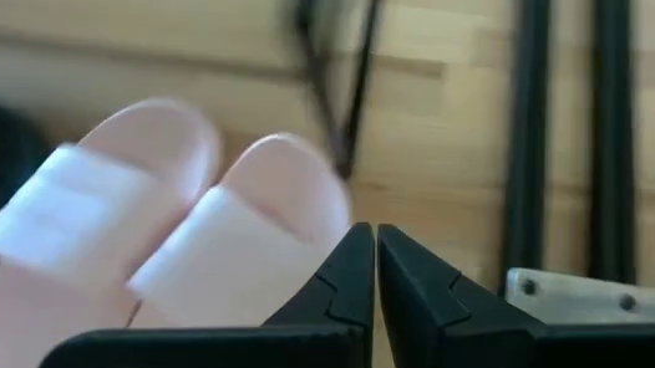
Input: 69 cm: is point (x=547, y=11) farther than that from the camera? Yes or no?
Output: no
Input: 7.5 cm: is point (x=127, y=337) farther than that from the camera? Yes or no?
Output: no
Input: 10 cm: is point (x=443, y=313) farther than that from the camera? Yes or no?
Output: no
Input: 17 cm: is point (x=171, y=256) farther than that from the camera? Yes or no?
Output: yes
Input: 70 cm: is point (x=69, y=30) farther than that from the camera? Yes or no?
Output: no
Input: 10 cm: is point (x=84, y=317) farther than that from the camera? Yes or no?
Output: yes
